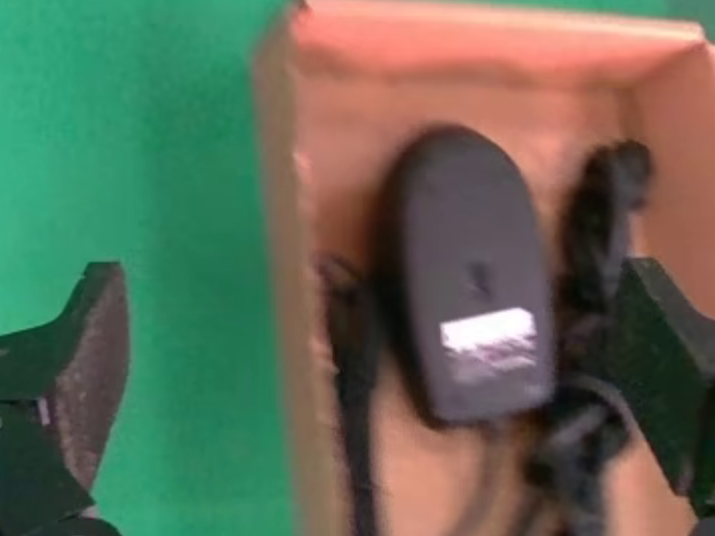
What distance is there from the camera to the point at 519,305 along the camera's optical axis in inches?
12.34

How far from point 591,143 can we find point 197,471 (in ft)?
0.69

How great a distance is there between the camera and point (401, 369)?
0.31 metres

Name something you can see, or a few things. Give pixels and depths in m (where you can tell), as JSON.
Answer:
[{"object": "bundled thick black power cord", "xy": [575, 371]}, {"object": "small black oval mouse", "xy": [467, 273], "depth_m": 0.307}]

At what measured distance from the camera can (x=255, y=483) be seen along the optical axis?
29.2cm

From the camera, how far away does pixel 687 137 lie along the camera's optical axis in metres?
0.35

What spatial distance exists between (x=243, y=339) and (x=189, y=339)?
0.02 metres

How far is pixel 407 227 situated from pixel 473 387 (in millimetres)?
59

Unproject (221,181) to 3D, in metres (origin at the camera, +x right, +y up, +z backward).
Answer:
(-0.049, 0.031, -0.310)

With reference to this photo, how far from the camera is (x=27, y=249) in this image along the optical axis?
0.911ft

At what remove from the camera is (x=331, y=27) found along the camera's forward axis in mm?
297

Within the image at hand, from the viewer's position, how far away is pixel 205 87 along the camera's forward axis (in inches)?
12.43

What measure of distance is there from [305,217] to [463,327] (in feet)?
0.23

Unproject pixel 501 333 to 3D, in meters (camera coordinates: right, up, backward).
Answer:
(0.050, -0.023, -0.309)

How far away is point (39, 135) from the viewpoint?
287 mm
